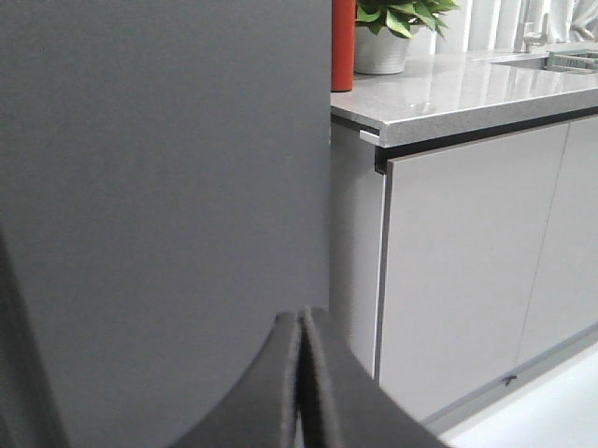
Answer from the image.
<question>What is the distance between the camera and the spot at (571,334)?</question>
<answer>approximately 59.9 inches</answer>
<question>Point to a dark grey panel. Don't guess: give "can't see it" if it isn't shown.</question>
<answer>(160,188)</answer>
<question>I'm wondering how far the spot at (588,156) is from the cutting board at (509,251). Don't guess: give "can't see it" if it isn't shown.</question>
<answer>can't see it</answer>
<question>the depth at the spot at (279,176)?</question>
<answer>approximately 27.2 inches</answer>
